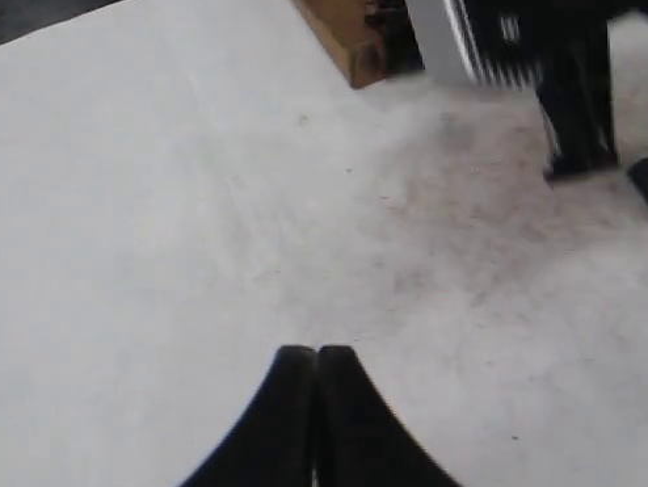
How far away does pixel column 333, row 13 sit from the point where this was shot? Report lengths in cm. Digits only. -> 49.0
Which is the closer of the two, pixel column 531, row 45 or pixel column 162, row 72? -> pixel column 531, row 45
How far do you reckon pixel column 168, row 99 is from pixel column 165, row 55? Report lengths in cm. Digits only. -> 4.4
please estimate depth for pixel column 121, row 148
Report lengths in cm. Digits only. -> 44.1
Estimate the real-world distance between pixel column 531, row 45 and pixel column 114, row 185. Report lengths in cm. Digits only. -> 28.9
